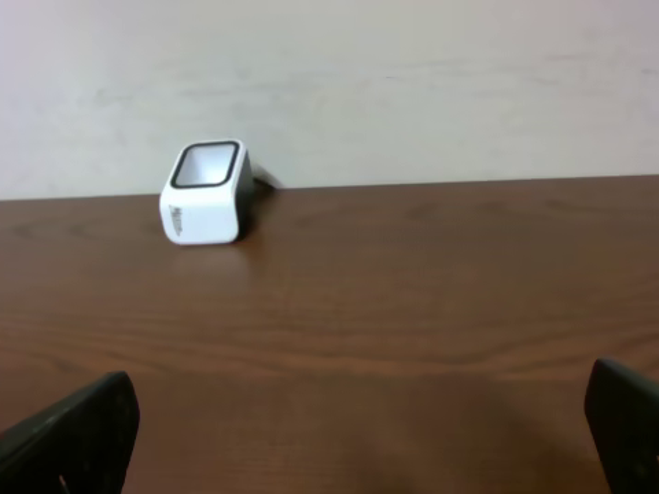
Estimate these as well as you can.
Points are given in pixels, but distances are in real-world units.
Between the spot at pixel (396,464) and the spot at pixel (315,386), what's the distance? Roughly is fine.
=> Around 81mm
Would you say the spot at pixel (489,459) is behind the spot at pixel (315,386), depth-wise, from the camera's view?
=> Nope
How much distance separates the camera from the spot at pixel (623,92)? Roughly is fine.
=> Around 495mm
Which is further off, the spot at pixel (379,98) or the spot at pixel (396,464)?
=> The spot at pixel (379,98)
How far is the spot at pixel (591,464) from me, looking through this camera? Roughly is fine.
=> Around 237mm
